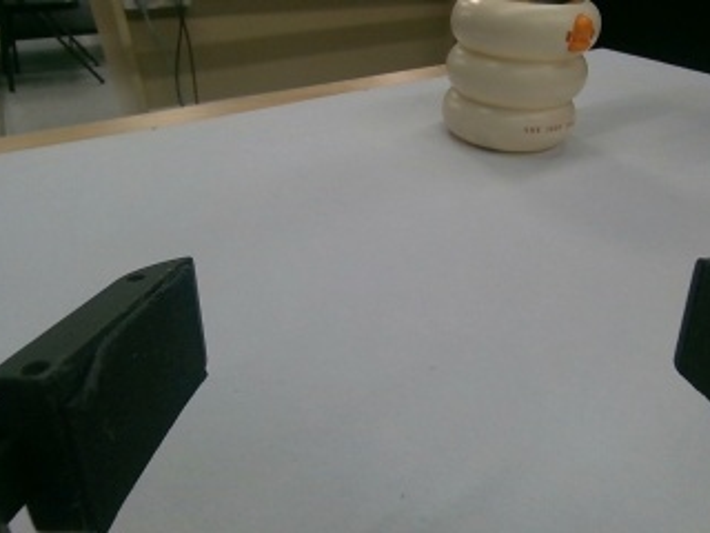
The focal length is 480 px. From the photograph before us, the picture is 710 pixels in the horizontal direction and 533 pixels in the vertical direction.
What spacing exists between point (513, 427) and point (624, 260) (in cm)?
13.0

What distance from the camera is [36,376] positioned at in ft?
0.191

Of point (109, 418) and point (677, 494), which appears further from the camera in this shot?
point (677, 494)

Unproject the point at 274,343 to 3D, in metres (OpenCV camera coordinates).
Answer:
(-0.032, 0.031, 0.197)

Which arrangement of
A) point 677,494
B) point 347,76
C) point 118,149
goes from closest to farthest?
point 677,494 → point 118,149 → point 347,76

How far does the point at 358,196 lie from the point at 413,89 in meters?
0.234

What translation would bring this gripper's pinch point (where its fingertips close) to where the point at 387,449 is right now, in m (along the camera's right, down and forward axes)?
(-0.007, 0.058, 0.047)

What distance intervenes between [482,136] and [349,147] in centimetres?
9.8

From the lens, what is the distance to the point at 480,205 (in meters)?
0.288

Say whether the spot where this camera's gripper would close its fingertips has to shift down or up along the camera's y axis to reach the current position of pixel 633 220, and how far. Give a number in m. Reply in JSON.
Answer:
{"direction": "up", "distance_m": 0.029}

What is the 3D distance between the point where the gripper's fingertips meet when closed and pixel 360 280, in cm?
11.9

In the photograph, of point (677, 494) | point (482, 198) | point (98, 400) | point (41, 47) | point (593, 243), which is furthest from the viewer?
point (41, 47)

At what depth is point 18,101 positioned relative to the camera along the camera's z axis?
2563 millimetres

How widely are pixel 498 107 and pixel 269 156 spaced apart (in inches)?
6.50

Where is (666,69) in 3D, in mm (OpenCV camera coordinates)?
(371, -234, 545)

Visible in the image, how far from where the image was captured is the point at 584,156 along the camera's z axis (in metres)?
0.349

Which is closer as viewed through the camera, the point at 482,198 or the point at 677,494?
the point at 677,494

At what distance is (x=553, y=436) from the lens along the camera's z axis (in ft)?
0.524

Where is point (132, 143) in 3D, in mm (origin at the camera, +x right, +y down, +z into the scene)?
(-161, -89, 360)

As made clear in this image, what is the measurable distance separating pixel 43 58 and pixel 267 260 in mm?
3706

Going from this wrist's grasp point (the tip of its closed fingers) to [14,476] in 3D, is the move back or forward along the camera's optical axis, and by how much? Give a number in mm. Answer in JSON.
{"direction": "back", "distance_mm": 50}

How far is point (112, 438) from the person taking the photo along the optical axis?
68 millimetres

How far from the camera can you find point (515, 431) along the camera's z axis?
6.36 inches

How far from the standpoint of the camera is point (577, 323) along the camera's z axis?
0.669 feet

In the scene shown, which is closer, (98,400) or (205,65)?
(98,400)

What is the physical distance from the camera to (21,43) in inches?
125.47

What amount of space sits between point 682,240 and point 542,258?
8.7 cm
